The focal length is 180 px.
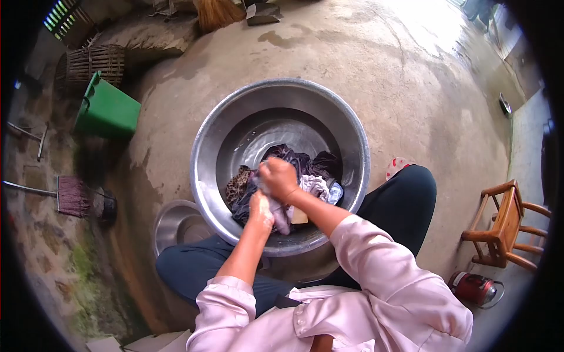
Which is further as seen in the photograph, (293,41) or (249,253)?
(293,41)

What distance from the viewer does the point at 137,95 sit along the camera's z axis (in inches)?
44.50

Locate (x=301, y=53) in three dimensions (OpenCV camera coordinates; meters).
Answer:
(0.124, -0.659, 0.918)

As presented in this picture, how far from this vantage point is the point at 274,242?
585 mm

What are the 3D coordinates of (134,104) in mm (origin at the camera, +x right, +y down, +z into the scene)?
(-1165, -481, 1024)

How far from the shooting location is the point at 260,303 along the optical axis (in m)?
0.314

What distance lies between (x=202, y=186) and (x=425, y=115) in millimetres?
1160

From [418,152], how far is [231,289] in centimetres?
92.5

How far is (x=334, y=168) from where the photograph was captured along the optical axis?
72.1 cm

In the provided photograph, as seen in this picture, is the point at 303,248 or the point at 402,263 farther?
the point at 303,248

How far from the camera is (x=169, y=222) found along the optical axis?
0.715 metres

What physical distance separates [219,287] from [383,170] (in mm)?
766

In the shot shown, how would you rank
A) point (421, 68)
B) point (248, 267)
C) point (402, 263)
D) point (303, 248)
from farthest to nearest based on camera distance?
point (421, 68) > point (303, 248) > point (248, 267) > point (402, 263)

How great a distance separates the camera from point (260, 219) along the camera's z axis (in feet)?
1.309

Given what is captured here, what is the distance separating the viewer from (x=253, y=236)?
371mm

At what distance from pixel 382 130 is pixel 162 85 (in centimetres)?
149.2

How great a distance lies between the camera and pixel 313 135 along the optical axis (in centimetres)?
77.2

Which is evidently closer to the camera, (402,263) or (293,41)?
(402,263)

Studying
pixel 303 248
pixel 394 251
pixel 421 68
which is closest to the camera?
pixel 394 251

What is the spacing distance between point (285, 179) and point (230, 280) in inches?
10.48

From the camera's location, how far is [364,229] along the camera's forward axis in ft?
1.017

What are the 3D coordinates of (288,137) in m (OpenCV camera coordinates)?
(0.036, -0.123, 0.791)

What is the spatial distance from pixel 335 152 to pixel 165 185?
0.873 m
